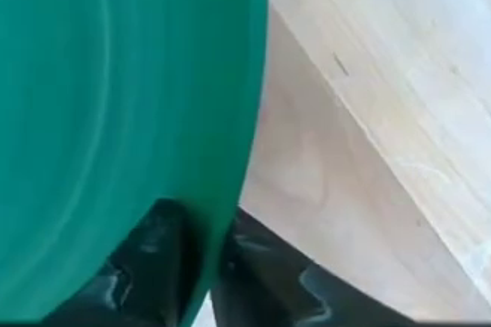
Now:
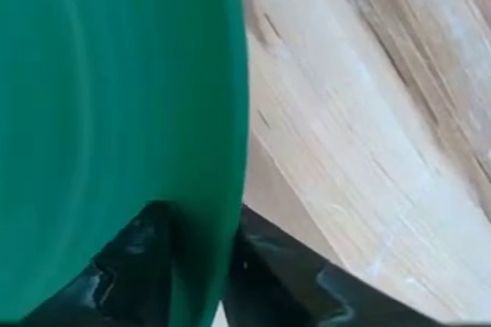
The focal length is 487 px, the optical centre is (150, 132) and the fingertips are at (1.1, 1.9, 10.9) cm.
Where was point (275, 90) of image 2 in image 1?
[354, 26]
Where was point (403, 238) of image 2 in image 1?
out of view
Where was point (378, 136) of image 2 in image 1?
out of view
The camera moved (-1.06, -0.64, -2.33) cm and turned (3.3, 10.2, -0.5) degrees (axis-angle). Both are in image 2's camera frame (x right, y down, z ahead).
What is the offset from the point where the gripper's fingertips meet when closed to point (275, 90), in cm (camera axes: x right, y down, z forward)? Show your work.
Match in image 1: (354, 26)
Lens distortion: small
With the camera's turn undone = (354, 26) rotated by (-3.3, -10.2, 0.5) degrees = (257, 61)
Parallax in y = 61 − 90 = -29 px
Pixels from centre = 61 − 132 = -71 px
Depth = (focal length × move down − pixels from centre × move ahead) ÷ parallax = (487 × (-0.64) − (-71) × (-2.33)) ÷ (-29) = (-311.68 − 165.43) ÷ (-29) = -477.11 ÷ (-29) = 16.5 cm
Right of the camera = (x − centre x) × depth ÷ focal length = (275 − 150) × 16.5 ÷ 487 = 4.2 cm
Down from the camera = (y − centre y) × depth ÷ focal length = (90 − 132) × 16.5 ÷ 487 = -1.4 cm
From the fingertips = (right, down, depth) − fingertips = (4.2, -1.4, 16.5) − (1.1, 1.9, 10.9) = (3.1, -3.3, 5.6) cm
Would closing now pinch that exact spot? no
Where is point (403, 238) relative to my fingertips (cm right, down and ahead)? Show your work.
Match in image 1: out of view, so can't triangulate
Depth by eye ≈ 17.7 cm
Right of the camera = (x − centre x) × depth ÷ focal length = (403 − 150) × 17.7 ÷ 487 = 9.2 cm
Down from the camera = (y − centre y) × depth ÷ focal length = (238 − 132) × 17.7 ÷ 487 = 3.9 cm
From the fingertips = (right, down, depth) − fingertips = (9.2, 3.9, 17.7) − (1.1, 1.9, 10.9) = (8.1, 2.0, 6.8) cm
Would closing now pinch that exact spot? no
